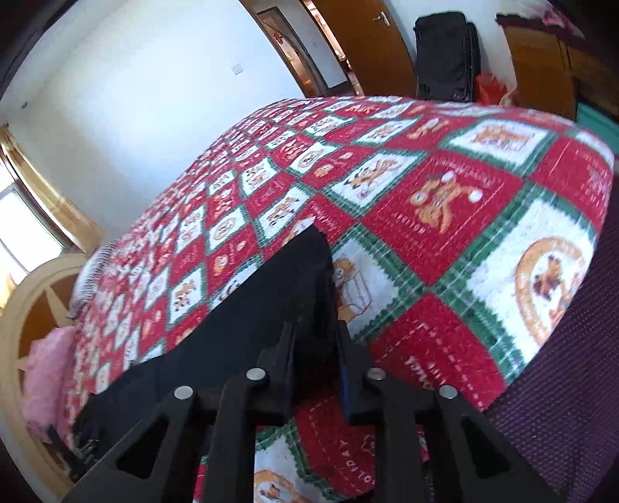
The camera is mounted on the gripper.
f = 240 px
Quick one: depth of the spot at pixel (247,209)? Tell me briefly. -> 0.389 m.
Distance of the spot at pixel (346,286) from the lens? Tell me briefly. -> Its depth is about 0.144 m.
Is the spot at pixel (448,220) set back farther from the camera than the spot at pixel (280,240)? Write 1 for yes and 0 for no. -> 0
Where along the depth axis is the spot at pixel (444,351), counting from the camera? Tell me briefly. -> Around 0.082 m.
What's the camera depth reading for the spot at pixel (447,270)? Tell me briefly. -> The spot at pixel (447,270) sits about 0.102 m away.
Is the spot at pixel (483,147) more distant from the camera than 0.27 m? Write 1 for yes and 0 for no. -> 0
